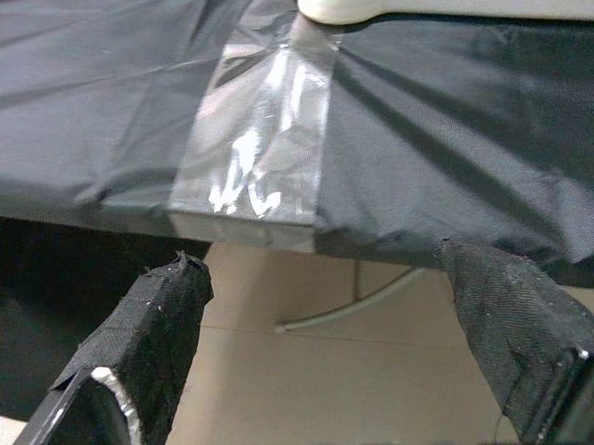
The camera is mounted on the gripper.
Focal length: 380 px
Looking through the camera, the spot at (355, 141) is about 17.3 cm away.
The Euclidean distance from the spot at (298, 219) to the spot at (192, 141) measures 6.7 cm.
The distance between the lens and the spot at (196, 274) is 9.2 cm.
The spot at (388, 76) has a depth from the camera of 18.0 cm.
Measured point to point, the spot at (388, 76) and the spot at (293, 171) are 6.5 cm apart.
